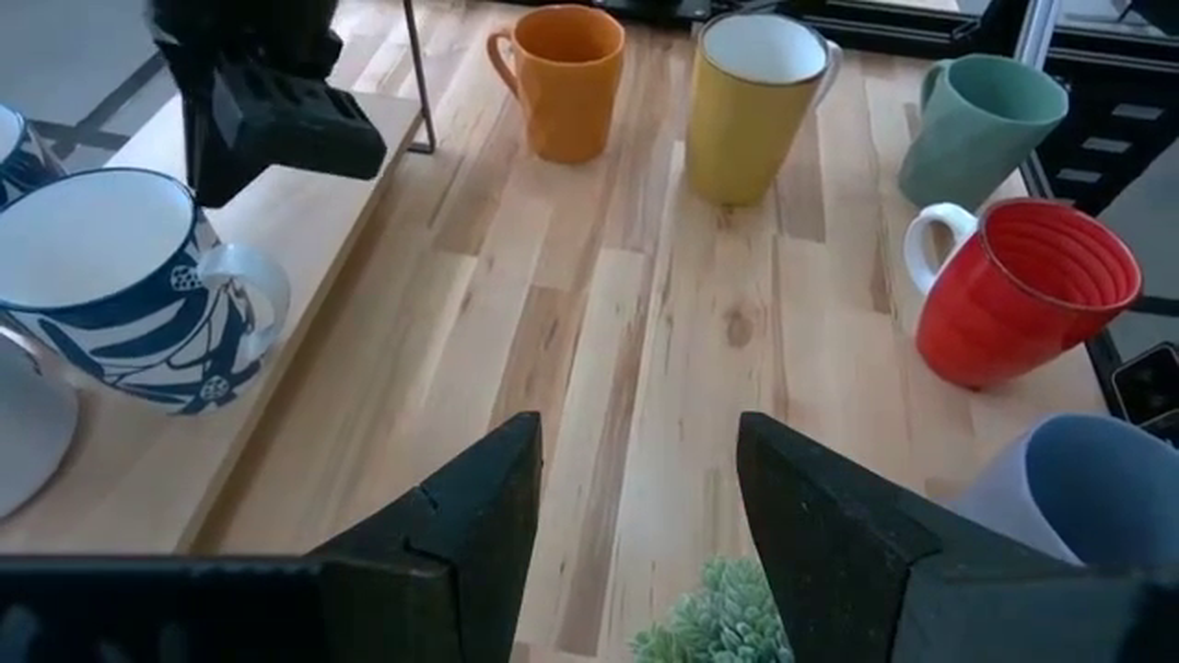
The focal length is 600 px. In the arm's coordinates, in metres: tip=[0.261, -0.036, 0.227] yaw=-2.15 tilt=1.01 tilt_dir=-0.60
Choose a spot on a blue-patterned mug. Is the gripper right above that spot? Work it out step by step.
Blue-patterned mug: at (113, 286)
Spot straight below the gripper: below the image
Gap right in the image ≈ -0.203 m
Gap up in the image ≈ 0.112 m
Image right, in the arm's axes = (cos(yaw), sin(yaw)) = (cos(-2.15), sin(-2.15)) = (-0.547, -0.837)
Image up, in the arm's axes = (-sin(yaw), cos(yaw)) = (0.837, -0.547)
Move = gap right × image right + gap up × image up = -0.203 × (-0.547, -0.837) + 0.112 × (0.837, -0.547) = (0.205, 0.109) m
Goal = tip + move = (0.261, -0.036) + (0.205, 0.109) = (0.466, 0.073) m
Distance to move = √(0.205² + 0.109²) = 0.232 m
Lined up (within 0.02 m)? 0.232 ≥ 0.02, so no
